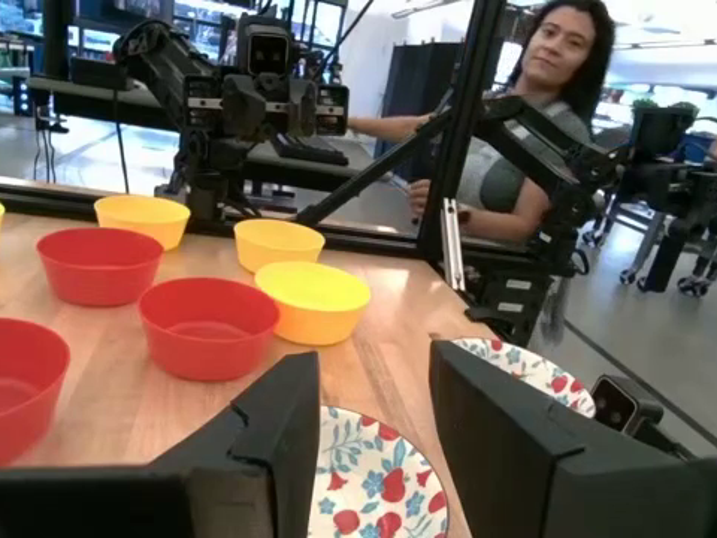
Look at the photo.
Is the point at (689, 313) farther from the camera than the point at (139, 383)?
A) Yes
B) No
A
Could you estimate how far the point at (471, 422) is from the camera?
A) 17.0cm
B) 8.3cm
B
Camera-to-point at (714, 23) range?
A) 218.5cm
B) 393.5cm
B
